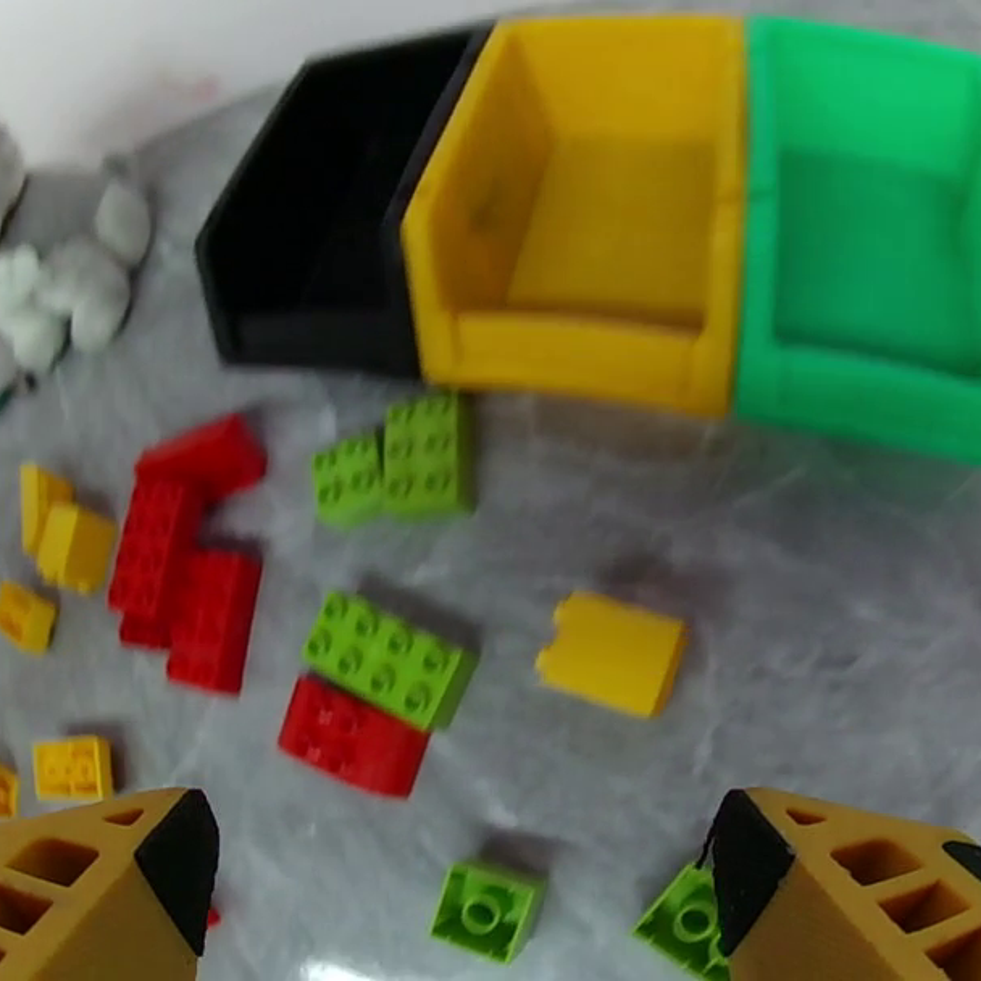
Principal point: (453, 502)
1. in camera coordinates (x forward, y right, z down), what is the position of the plush husky? use millimeters.
(363, -273, -163)
